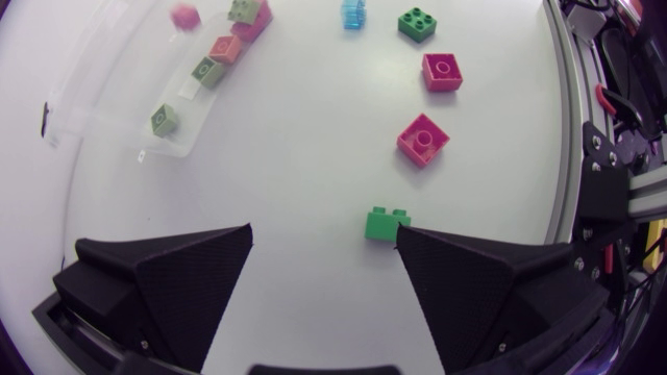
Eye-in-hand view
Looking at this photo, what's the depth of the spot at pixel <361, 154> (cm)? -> Close to 20.6 cm.
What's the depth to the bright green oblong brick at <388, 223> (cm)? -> Its depth is about 16.0 cm.
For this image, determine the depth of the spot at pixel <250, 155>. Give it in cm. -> 23.1 cm, roughly.
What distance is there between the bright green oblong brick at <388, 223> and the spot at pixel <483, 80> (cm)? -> roughly 18.1 cm
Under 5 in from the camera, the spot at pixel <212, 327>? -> Yes.
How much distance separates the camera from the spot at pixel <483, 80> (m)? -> That's 0.193 m.
